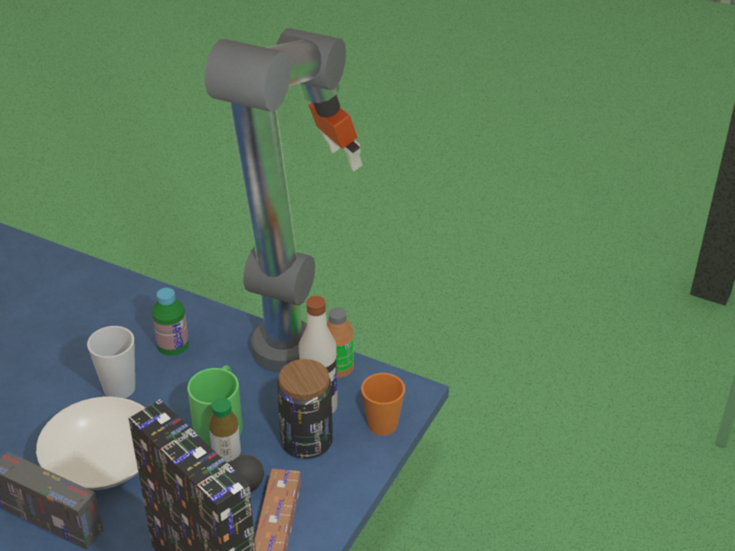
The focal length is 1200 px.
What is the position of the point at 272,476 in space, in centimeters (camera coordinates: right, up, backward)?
(-14.6, -31.0, -184.7)

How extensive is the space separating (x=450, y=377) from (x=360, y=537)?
1.850ft

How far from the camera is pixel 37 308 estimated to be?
2.19m

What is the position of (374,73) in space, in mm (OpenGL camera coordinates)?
(26, 724, -4287)

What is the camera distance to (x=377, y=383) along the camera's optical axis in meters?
1.96

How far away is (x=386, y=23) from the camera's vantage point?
15.000 ft

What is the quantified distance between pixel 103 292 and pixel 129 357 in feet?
0.98

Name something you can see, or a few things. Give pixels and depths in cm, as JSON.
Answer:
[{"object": "ball", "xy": [249, 470], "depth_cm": 183.5}, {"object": "box", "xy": [188, 487], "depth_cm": 154.5}]

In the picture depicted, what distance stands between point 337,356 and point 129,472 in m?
0.40

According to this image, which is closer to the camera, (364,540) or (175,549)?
(175,549)

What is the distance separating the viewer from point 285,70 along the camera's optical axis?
1.69 m

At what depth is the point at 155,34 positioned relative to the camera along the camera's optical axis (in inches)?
177.39

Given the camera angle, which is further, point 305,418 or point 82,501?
point 305,418

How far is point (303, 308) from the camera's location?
10.910 ft

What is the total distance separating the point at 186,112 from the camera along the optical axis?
4.09 meters

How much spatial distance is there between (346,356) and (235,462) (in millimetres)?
294

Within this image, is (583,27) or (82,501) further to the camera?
(583,27)

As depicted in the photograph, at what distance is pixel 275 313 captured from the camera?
2.01 metres
